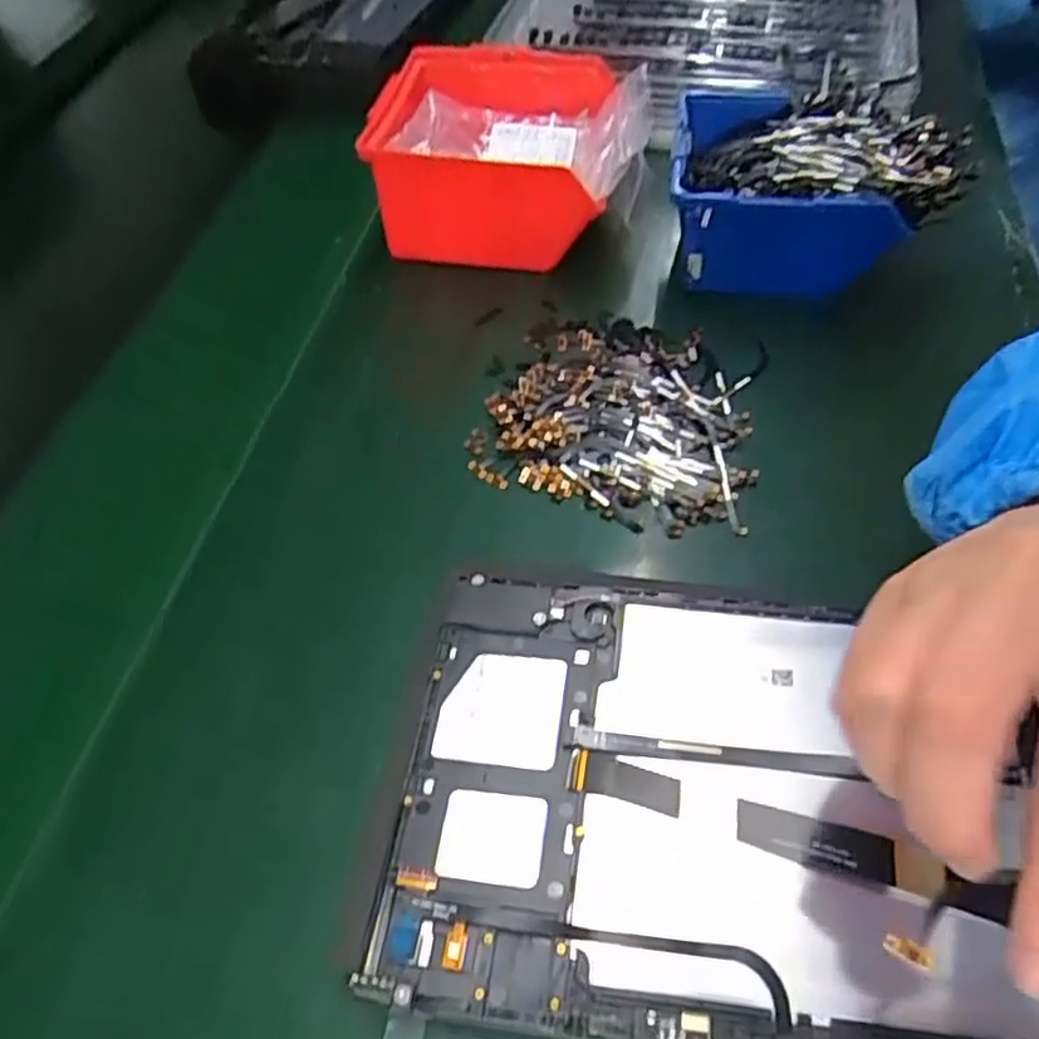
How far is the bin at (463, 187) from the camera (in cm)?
47.4
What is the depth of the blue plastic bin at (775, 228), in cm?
44.3
